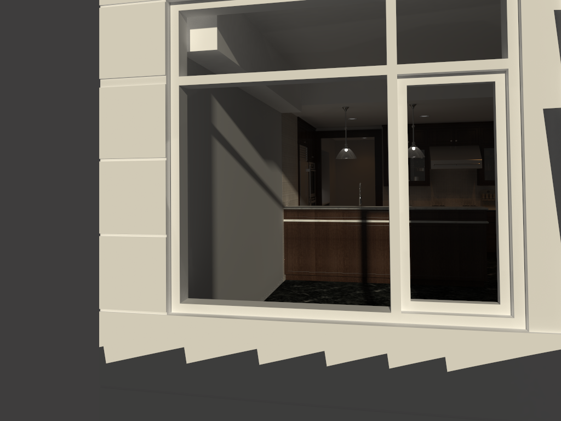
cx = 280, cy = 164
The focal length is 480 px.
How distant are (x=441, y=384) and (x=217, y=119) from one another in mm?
2810

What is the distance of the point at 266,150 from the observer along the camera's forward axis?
6268 millimetres

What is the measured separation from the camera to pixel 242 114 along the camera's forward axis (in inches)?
208

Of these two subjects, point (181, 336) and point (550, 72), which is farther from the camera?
point (181, 336)

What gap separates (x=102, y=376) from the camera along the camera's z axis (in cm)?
343

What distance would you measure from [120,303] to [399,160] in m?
2.17

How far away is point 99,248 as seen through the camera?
3.45m

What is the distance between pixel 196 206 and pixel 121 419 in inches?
63.5

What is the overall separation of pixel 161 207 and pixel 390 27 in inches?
77.3

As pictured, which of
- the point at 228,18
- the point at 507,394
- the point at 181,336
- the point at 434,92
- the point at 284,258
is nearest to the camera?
the point at 507,394

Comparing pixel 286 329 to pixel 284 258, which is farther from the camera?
pixel 284 258

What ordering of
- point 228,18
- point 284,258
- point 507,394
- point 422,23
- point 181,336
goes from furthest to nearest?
point 284,258
point 422,23
point 228,18
point 181,336
point 507,394

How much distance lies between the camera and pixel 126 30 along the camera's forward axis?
136 inches

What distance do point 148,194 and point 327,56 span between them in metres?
3.28

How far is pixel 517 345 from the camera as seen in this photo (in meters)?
2.89

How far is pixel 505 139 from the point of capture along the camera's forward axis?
306cm

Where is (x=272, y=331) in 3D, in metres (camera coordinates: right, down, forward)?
(-0.06, 1.10, 3.17)

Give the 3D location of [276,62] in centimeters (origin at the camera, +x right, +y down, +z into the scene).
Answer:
(-5, -117, 555)

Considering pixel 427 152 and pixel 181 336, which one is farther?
pixel 427 152

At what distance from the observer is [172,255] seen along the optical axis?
3.42 m

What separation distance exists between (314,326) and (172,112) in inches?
69.2

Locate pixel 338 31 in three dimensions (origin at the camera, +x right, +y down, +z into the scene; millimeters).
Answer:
(590, -1346, 4889)

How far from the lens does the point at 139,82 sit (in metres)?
3.43
